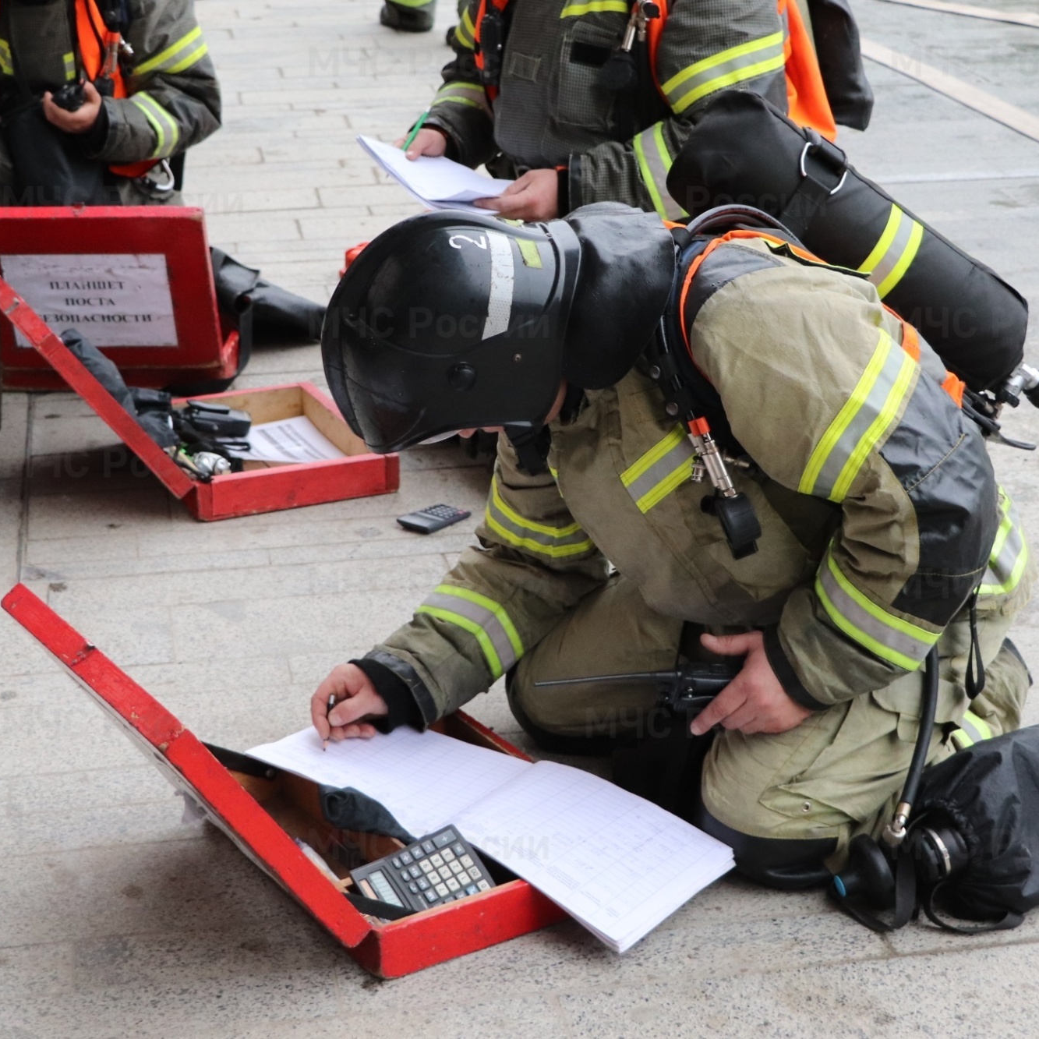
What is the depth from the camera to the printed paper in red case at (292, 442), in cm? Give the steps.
Edges: (240, 455), (345, 456)
Actual size parallel to the image plane ≈ 29.3 cm
Size in pixels = √((345 − 240)² + (456 − 455)²) = 105 px
Focal length ≈ 1470 px
Depth = focal length × actual size / size in pixels = 1470 × 29.3 / 105 = 410.2 cm
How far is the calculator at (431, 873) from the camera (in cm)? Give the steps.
Edges: (363, 896), (471, 846)
Actual size parallel to the image plane ≈ 18.5 cm
Size in pixels = √((471 − 363)² + (896 − 846)²) = 119 px
Depth = focal length × actual size / size in pixels = 1470 × 18.5 / 119 = 228.5 cm
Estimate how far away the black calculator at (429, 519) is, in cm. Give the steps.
Edges: (405, 530), (466, 510)
Actual size parallel to the image plane ≈ 16.5 cm
Size in pixels = √((466 − 405)² + (530 − 510)²) = 64 px
Depth = focal length × actual size / size in pixels = 1470 × 16.5 / 64 = 379.0 cm
